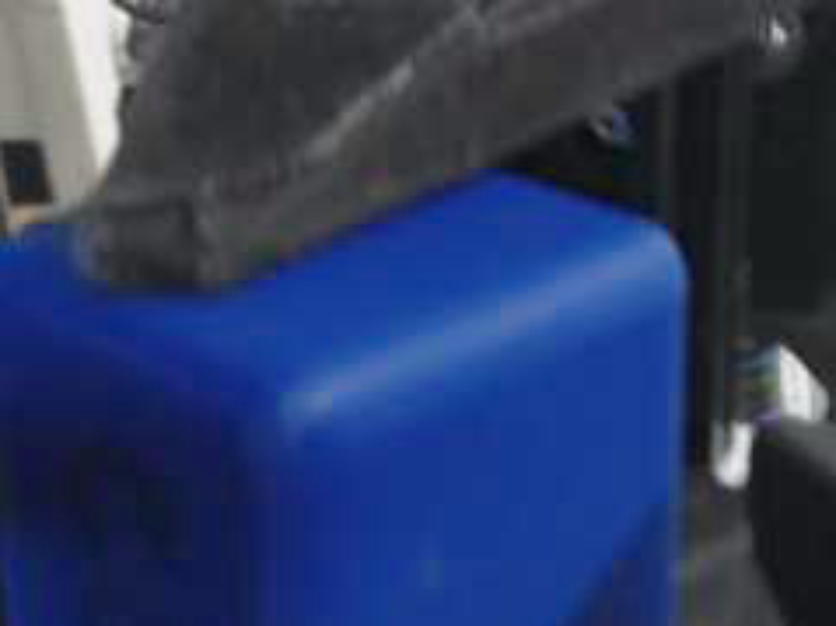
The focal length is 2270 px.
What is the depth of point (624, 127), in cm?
22.9
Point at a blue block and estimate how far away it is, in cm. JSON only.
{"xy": [341, 529], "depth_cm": 14.5}
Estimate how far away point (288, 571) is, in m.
0.14
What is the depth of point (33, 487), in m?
0.16
